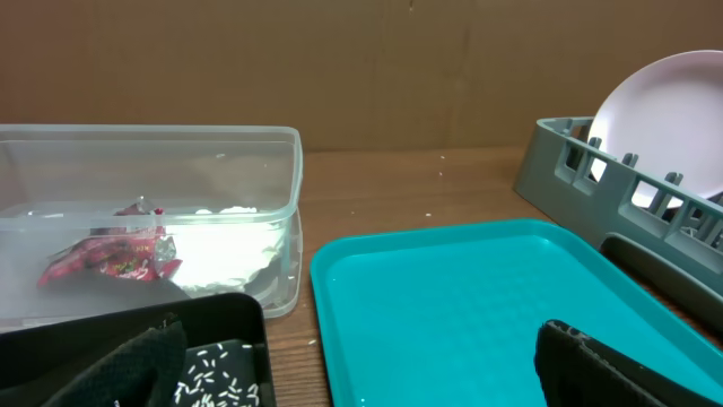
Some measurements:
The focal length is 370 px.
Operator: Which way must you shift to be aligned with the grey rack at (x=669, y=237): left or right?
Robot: right
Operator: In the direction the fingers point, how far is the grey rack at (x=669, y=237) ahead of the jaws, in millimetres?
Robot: 230 mm
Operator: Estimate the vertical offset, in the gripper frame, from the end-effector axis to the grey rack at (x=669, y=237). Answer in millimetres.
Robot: down by 110 mm
